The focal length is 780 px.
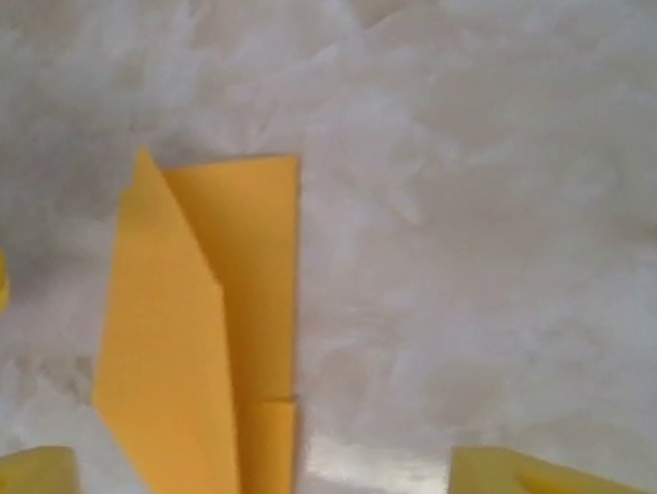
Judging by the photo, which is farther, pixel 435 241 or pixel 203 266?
pixel 203 266

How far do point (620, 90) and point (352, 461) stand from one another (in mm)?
160

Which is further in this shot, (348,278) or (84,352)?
(84,352)

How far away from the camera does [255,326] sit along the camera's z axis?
308mm

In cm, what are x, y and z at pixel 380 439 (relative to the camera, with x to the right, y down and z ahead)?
(1.7, 6.6, 27.7)

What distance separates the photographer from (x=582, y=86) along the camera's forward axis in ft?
0.932

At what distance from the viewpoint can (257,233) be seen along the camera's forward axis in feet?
1.048

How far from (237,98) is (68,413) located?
0.510 ft

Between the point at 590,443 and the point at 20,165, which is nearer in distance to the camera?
the point at 590,443

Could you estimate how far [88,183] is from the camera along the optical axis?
1.198 ft

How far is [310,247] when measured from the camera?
0.309 meters

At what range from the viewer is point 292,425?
11.40 inches

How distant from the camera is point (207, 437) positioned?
0.302 m

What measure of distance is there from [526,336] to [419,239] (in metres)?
0.052

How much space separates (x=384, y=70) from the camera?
318mm

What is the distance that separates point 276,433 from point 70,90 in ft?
0.694

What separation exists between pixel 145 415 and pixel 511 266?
0.508 ft

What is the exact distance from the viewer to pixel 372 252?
0.978ft

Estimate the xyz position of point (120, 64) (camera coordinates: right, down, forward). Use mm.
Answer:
(-104, -92, 380)

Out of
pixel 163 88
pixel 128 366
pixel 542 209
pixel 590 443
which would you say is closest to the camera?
pixel 590 443

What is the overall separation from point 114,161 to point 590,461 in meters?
0.237

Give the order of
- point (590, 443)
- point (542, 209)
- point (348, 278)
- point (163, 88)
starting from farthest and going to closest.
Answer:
point (163, 88)
point (348, 278)
point (542, 209)
point (590, 443)

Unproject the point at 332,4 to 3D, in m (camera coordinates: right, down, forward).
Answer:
(0.002, -0.106, 0.338)
